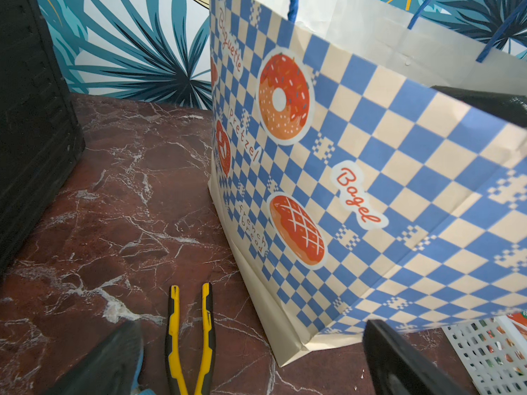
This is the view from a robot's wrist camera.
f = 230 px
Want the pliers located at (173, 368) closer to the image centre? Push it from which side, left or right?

Left.

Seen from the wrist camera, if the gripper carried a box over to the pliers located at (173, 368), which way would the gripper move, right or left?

Left.

